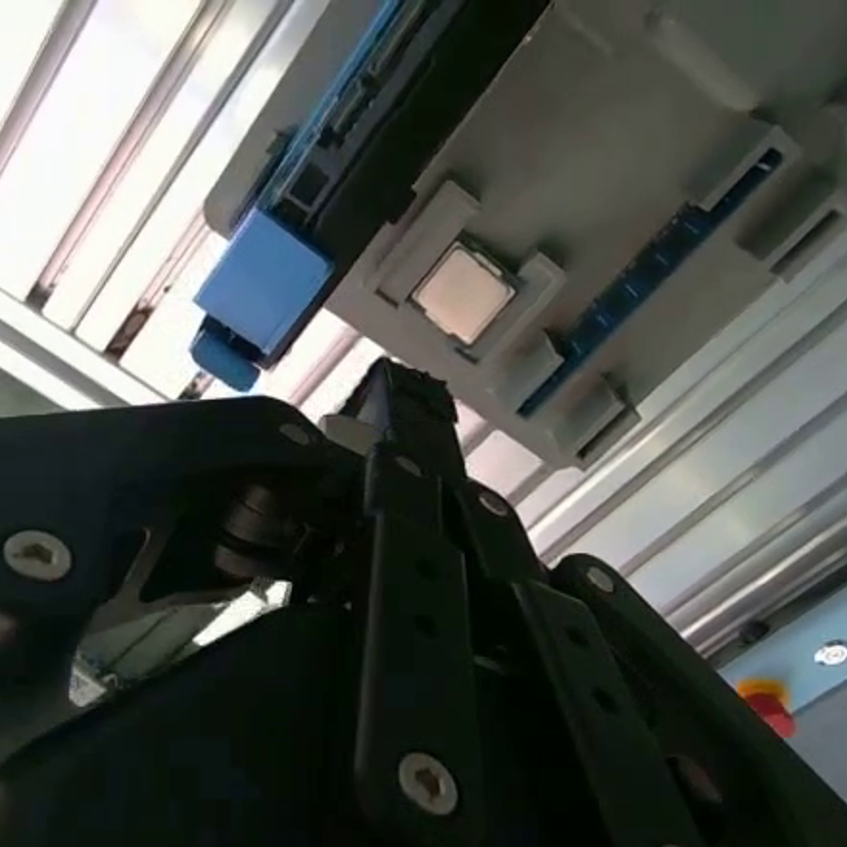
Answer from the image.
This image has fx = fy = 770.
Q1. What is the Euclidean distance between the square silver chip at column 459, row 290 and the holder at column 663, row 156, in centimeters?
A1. 9.2 centimeters

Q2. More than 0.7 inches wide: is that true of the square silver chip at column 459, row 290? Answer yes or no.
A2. Yes

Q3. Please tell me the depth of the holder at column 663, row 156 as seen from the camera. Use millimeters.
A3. 291 millimeters

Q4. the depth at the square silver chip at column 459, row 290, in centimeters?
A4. 31.4 centimeters

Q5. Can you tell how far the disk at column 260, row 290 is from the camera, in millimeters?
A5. 168 millimeters

